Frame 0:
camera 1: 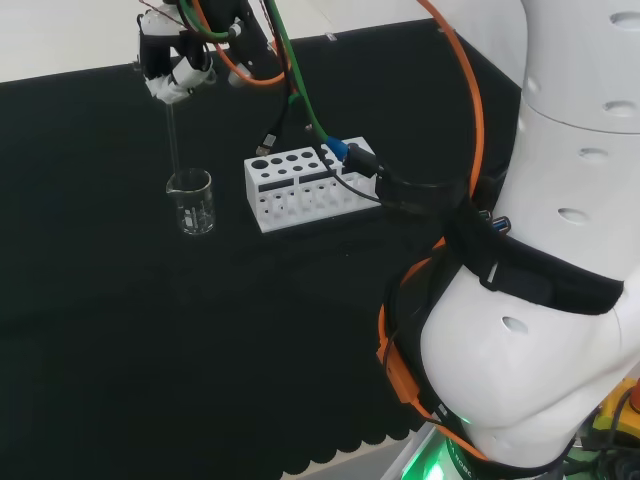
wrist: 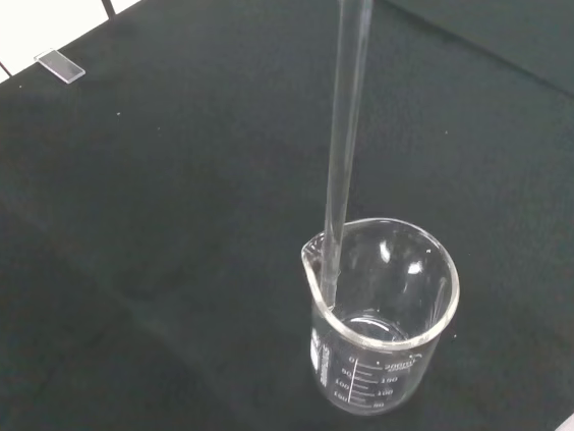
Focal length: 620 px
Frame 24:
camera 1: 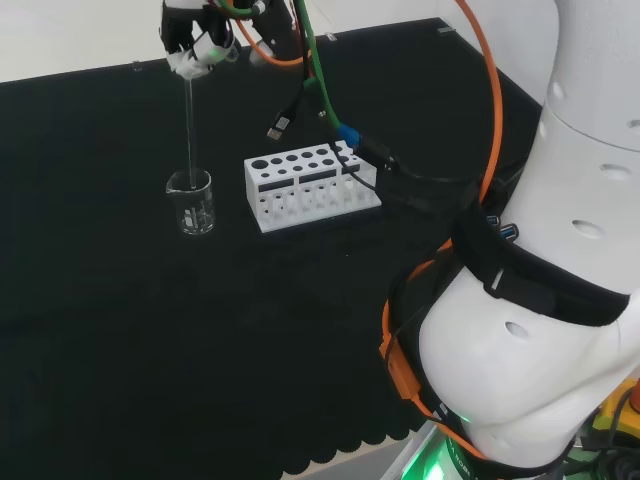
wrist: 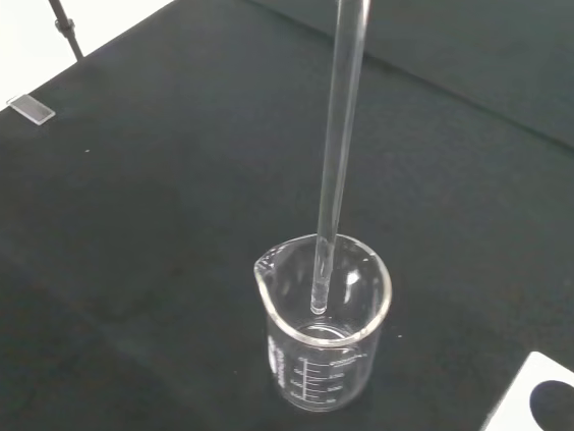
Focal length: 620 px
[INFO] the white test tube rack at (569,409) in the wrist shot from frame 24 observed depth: 30.2 centimetres
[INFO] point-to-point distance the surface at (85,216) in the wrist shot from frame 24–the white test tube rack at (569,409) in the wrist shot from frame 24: 35.9 centimetres
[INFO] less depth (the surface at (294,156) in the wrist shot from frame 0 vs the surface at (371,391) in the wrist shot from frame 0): the surface at (371,391) in the wrist shot from frame 0
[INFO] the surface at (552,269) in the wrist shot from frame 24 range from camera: 45.3 centimetres
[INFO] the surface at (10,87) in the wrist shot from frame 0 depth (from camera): 51.1 centimetres
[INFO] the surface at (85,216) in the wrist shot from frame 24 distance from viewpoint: 48.8 centimetres
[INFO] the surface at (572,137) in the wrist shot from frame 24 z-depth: 53.6 centimetres
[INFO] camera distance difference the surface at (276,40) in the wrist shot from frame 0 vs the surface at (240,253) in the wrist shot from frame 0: 13.1 centimetres
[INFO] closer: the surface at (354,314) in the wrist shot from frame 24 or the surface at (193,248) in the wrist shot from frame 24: the surface at (354,314) in the wrist shot from frame 24
